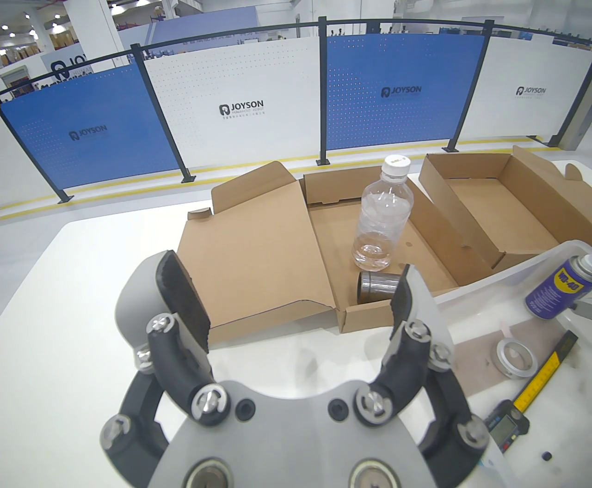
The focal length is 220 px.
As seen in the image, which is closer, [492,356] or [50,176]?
[492,356]

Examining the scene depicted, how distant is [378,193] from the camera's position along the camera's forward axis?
0.28 m

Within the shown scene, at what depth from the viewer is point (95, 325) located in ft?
1.14

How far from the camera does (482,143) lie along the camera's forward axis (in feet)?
7.39

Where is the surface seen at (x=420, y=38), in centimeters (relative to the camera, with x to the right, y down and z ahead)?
(104.0, -173.1, 163.7)

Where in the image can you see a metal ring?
[514,355]

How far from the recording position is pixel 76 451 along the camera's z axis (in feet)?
0.75

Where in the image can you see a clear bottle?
(382,221)

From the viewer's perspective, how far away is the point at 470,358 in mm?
268

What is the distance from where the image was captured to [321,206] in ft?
1.63

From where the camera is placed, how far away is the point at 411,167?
2088 mm

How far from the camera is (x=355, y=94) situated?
6.311 feet

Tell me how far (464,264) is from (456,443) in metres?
0.35

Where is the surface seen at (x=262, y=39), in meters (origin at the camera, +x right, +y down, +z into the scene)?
(-0.225, -1.675, 1.653)

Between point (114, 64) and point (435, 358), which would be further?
point (114, 64)

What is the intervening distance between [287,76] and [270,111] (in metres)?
0.30

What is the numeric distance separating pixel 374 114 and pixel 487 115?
46.93 inches

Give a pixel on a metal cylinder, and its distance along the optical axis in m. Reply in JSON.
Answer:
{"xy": [376, 287], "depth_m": 0.296}

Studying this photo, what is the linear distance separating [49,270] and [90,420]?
0.37 meters

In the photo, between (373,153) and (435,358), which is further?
(373,153)
